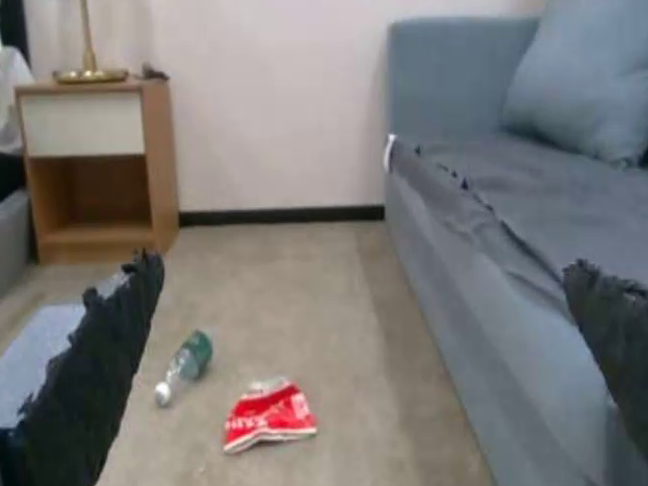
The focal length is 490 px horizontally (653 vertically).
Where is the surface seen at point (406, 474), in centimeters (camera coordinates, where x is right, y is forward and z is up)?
(13.9, 79.9, -29.1)

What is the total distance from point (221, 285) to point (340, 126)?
0.720m

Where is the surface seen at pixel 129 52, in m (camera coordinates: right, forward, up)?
(-0.720, 1.813, 0.530)

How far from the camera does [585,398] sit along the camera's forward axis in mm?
480

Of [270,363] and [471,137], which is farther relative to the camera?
[471,137]

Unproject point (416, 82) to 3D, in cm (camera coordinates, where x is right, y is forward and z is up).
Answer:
(32.4, 171.2, 42.2)

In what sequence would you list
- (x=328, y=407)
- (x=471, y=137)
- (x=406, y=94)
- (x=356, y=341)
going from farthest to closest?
(x=406, y=94)
(x=471, y=137)
(x=356, y=341)
(x=328, y=407)

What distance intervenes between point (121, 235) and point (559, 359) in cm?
144.8

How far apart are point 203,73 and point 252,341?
97.2 cm

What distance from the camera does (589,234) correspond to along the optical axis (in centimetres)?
70.8

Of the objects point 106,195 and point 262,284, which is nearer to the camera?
point 262,284

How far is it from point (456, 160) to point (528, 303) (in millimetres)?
586

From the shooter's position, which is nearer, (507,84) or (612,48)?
(612,48)

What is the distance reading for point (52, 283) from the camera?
4.810 ft

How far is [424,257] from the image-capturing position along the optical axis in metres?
1.133

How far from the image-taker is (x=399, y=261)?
151.4cm

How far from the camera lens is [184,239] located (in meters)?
1.790

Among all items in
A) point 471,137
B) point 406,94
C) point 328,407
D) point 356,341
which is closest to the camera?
point 328,407

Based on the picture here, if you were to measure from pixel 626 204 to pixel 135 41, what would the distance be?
5.375 ft

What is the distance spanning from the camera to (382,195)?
194.3 cm

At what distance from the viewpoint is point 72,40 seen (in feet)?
5.860

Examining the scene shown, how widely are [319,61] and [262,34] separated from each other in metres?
0.222

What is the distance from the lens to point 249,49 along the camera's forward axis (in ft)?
5.988
